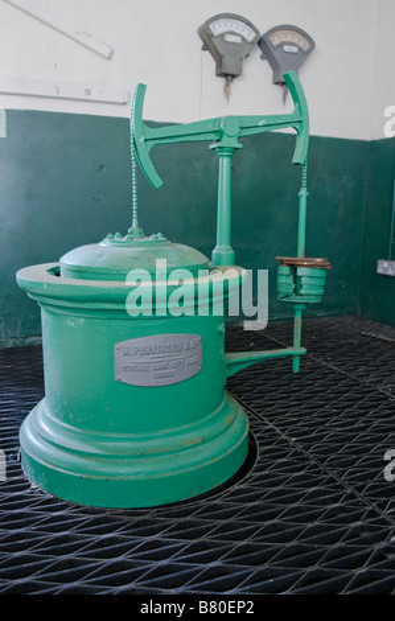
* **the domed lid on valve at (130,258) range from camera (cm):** 224
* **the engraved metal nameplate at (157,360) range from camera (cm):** 221
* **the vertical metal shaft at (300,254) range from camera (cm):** 301
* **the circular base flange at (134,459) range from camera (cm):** 221
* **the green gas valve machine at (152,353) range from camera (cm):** 220
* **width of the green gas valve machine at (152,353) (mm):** 950
